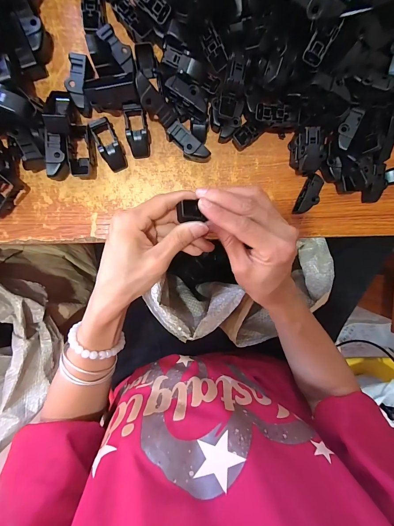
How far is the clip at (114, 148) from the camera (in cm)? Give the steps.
Endpoints: (96, 119), (120, 171)
True size ~ 6.0 cm
Size in pixels = sqrt((120 - 96)**2 + (171 - 119)**2) = 57 px
Focal length ~ 250 px
Distance = focal length * true size / size in pixels = 250 * 6.0 / 57 = 26.3 cm
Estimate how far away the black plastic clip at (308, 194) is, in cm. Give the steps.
Endpoints: (317, 174), (298, 214)
True size ~ 5.2 cm
Size in pixels = sqrt((317 - 298)**2 + (214 - 174)**2) = 44 px
Distance = focal length * true size / size in pixels = 250 * 5.2 / 44 = 29.5 cm
